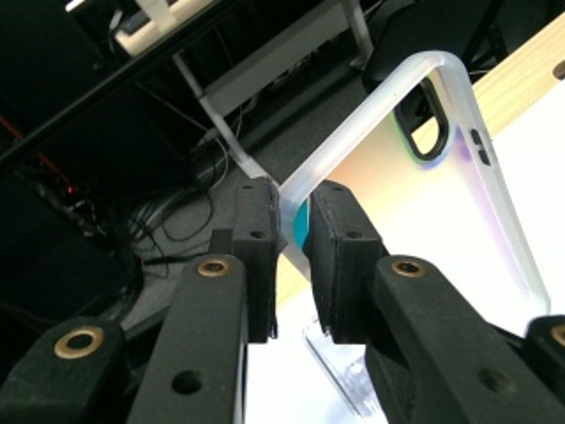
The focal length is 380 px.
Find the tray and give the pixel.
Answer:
[338,371]

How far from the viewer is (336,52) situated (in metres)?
2.039

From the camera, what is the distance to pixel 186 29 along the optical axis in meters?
0.850

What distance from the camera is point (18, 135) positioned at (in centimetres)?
147.1

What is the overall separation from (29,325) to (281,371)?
1.100 metres

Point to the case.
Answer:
(440, 204)

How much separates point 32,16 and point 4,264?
2.581ft

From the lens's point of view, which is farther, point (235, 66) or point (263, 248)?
point (235, 66)

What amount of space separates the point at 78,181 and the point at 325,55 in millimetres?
1392

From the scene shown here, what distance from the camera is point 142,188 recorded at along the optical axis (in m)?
1.714

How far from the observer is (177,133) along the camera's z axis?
1740mm

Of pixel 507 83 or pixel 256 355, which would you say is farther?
pixel 507 83

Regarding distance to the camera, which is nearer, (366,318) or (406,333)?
(406,333)

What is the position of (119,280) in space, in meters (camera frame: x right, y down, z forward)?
(-0.612, 0.254, 1.404)

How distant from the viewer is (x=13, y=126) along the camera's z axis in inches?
56.85

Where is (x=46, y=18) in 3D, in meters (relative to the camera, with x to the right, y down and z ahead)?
(-0.755, -0.620, 1.185)

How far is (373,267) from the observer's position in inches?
3.21

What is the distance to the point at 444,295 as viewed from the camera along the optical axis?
0.066 m

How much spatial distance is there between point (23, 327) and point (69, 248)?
0.913 ft
